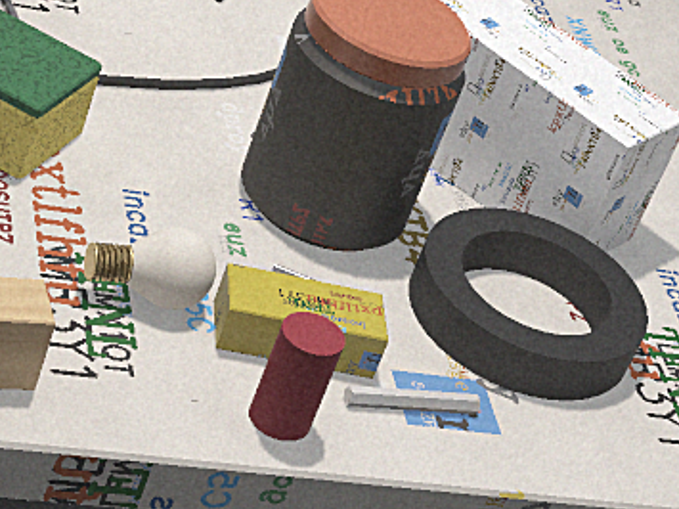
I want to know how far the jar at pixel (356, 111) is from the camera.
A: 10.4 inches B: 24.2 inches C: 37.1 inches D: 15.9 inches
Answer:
C
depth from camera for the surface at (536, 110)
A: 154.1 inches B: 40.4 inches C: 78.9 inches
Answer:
B
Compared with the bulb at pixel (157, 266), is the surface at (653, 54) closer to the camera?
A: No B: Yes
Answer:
A
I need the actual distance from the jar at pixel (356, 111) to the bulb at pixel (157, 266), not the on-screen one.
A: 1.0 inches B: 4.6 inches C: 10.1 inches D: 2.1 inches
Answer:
B
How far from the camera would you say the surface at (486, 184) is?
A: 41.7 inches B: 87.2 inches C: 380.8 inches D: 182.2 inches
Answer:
A
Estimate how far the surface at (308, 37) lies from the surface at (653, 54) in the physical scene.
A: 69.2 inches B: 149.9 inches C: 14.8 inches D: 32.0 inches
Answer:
C
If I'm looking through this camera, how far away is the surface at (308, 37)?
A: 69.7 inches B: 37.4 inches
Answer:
B
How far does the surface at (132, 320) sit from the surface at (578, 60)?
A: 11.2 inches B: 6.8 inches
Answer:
A
